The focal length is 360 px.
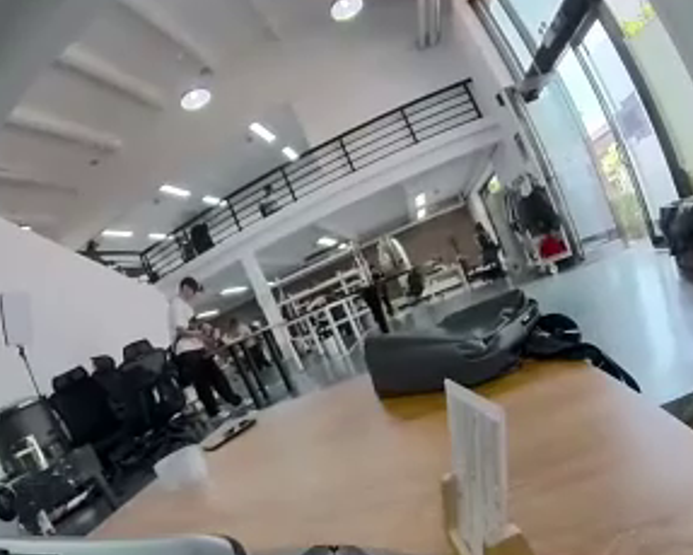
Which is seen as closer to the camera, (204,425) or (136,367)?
(136,367)

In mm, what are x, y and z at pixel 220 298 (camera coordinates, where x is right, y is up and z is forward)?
(-2231, -317, 6321)

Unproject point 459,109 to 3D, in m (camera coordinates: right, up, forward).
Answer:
(1.864, 2.851, 5.964)

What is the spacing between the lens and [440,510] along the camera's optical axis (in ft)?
0.981

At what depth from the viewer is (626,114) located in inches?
119.53

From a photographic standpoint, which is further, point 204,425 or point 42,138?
point 42,138

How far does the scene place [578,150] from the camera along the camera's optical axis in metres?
4.063

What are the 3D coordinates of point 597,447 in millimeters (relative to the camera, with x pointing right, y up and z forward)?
(252, -156, 292)

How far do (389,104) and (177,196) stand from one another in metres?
3.930

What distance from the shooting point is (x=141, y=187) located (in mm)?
5775

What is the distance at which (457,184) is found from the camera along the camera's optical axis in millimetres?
6253

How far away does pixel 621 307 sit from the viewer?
212.2 centimetres

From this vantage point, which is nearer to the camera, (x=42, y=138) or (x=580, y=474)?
(x=580, y=474)

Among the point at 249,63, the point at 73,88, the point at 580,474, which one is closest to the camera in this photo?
the point at 580,474

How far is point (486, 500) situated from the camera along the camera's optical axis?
194 mm

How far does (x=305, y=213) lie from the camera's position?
20.369 ft

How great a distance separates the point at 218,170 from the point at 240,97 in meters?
1.250

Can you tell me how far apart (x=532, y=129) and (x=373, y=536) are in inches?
211.53

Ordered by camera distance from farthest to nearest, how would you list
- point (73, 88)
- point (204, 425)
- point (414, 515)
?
point (73, 88), point (204, 425), point (414, 515)

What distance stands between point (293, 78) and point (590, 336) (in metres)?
5.736

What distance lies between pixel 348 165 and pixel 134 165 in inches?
138.86

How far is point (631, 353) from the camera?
1436 millimetres

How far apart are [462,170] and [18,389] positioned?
261.34 inches
